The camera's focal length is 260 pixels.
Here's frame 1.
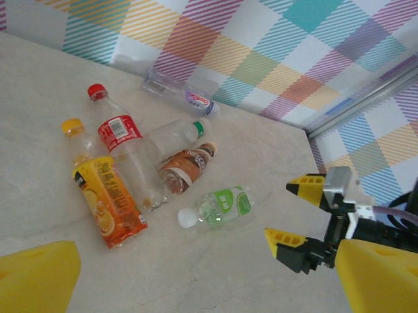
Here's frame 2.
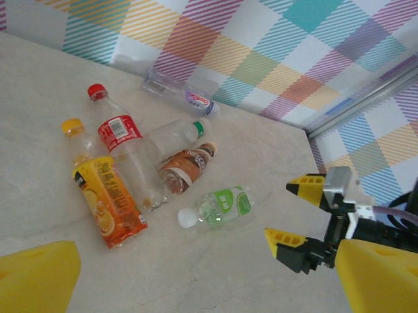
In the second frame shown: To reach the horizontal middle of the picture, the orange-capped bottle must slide right.
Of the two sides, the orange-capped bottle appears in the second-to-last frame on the left.
